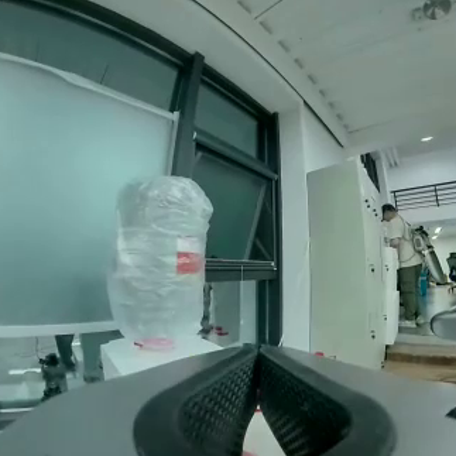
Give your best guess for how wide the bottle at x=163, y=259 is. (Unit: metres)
~0.243 metres
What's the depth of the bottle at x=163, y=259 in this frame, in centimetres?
~49.9 centimetres
